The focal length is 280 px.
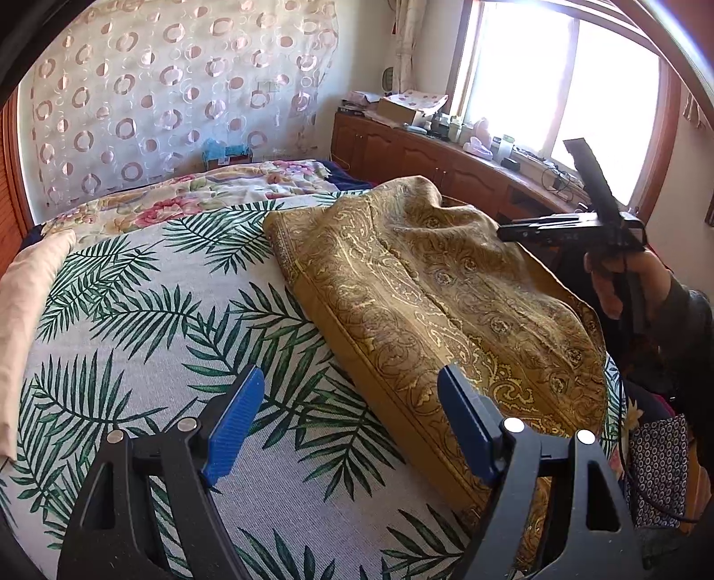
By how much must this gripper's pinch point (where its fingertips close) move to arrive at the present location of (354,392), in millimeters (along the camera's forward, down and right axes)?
(35, 22, 2)

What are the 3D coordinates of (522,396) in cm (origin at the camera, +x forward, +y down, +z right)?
(15.7, 6.7, 12.0)

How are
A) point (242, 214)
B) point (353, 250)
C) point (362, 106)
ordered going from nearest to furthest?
point (353, 250)
point (242, 214)
point (362, 106)

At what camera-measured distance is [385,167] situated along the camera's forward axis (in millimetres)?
1617

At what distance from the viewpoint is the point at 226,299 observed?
0.20 metres

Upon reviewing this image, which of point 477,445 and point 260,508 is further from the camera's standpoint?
point 260,508

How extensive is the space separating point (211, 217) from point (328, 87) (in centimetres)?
197.1

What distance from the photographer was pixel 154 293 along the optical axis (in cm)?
19.3

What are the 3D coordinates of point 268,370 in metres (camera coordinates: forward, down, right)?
(0.167, 0.044, -0.052)

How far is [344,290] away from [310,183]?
99.7cm

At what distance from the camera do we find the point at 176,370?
151mm

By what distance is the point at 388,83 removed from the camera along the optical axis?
5.462ft

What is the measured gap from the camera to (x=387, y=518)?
11.0 centimetres

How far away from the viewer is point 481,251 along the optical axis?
9.64 inches

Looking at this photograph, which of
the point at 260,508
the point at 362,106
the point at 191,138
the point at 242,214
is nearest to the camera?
the point at 260,508

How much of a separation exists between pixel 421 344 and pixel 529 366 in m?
0.09

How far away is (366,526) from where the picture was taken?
0.11 m

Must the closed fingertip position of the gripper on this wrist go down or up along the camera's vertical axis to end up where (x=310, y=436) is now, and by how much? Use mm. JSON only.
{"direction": "down", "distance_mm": 41}

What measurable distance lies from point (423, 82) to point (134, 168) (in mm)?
2068

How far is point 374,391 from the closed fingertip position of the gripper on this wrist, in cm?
3.4

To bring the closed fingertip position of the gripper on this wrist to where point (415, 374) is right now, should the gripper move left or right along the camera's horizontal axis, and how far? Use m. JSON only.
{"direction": "right", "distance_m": 0.036}

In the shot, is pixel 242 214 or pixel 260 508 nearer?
pixel 260 508

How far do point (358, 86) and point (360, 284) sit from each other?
225.7cm

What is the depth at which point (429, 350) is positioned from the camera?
0.523 ft

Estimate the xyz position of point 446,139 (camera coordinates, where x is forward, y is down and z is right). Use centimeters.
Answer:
(142.9, -100.1, 59.2)

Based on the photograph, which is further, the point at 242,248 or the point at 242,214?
the point at 242,214

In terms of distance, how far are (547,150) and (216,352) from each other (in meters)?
1.82
